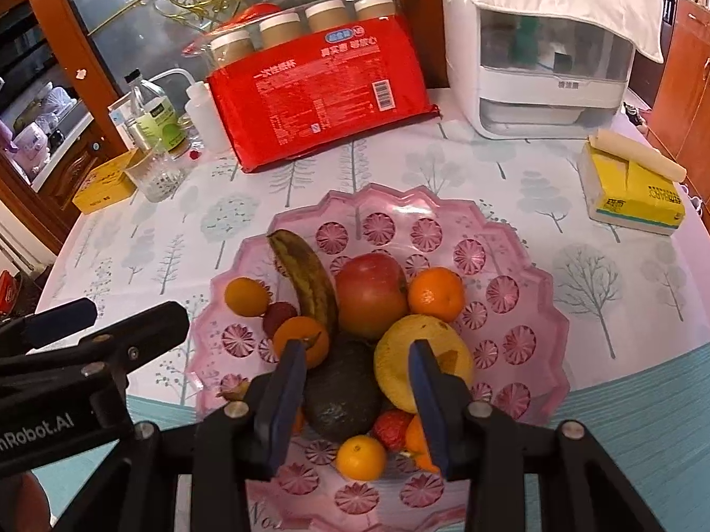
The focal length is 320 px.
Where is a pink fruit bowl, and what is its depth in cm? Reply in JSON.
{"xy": [514, 332], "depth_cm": 21.5}
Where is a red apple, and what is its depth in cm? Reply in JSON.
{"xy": [371, 287], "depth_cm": 23.4}
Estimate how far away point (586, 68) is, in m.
0.27
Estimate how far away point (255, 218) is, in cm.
38.7
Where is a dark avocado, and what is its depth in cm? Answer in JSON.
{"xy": [342, 397], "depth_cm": 20.2}
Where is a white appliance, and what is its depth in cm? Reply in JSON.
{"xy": [538, 64], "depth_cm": 28.4}
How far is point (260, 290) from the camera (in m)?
0.24
